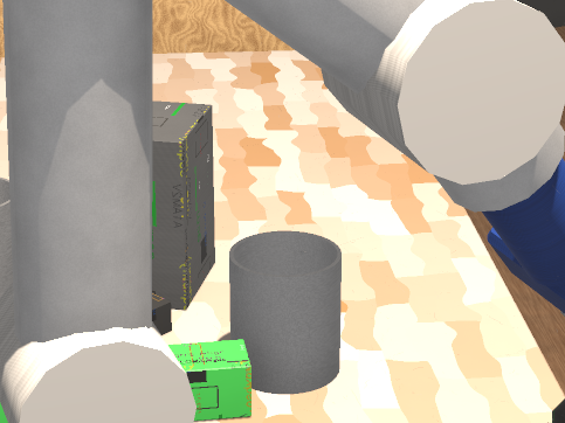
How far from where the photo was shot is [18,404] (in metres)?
0.634

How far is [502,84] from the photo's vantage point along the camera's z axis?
613mm

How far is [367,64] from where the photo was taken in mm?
617

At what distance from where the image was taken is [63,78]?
1.957 ft

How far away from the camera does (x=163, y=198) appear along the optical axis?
113.3cm

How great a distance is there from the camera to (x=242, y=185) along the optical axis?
1.428 metres

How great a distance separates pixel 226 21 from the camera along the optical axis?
6.082 feet

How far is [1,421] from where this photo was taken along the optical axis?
98.1 cm

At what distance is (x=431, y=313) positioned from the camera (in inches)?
45.81
